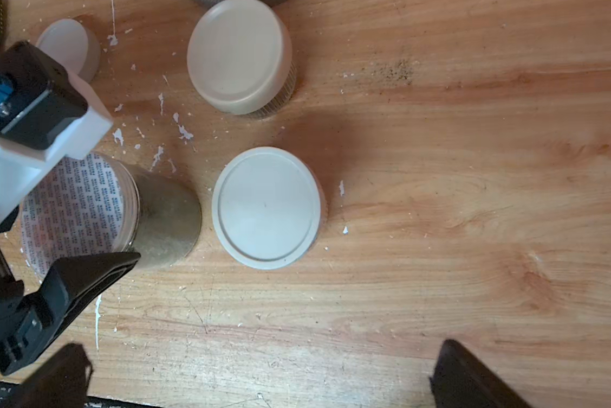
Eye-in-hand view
* **depth at the cream jar seen at 264,209 (centimetres):** 25.5
* **depth at the dotted jar seen at 78,209 (centimetres):** 23.7
* **depth at the leaves (centimetres):** 28.0
* **the dotted jar seen at 78,209 sideways correction (centimetres; use signs: + is right):** -12.1
* **the leaves left or right of hand:** left
